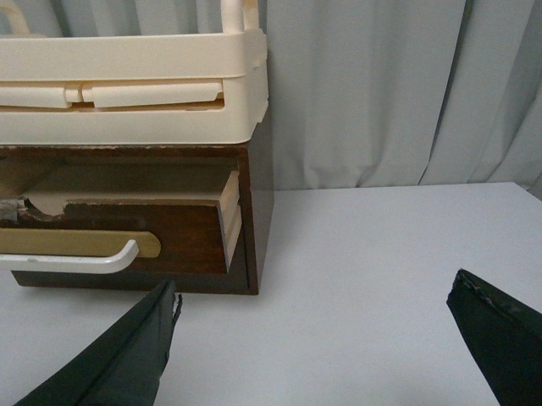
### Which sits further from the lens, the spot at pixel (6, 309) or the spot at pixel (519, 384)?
spot at pixel (6, 309)

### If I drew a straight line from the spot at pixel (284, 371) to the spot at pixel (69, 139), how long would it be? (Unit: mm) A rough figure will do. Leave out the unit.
349

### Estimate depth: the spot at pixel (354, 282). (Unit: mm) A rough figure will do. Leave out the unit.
487

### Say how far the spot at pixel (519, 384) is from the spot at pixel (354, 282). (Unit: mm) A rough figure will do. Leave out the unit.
421

